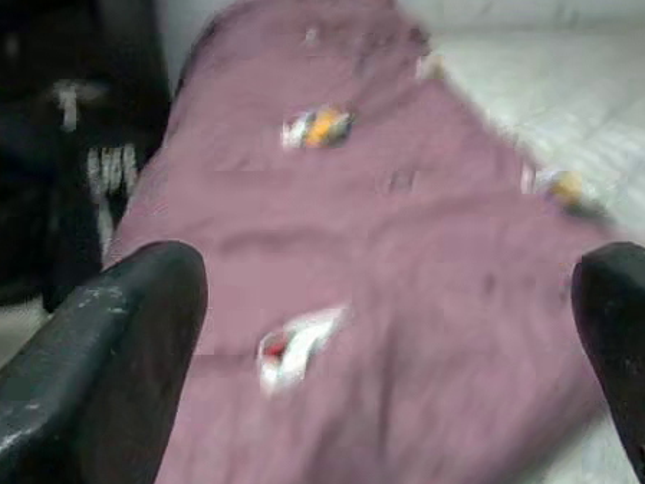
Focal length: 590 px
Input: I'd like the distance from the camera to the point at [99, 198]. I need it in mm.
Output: Close to 1096 mm.
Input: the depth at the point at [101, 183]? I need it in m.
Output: I'd estimate 1.095 m.
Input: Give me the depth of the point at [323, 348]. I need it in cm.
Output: I'd say 29.1 cm.
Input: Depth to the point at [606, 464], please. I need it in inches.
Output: 11.8 in, roughly.
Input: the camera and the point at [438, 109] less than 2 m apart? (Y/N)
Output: Y
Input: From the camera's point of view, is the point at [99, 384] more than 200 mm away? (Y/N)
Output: N
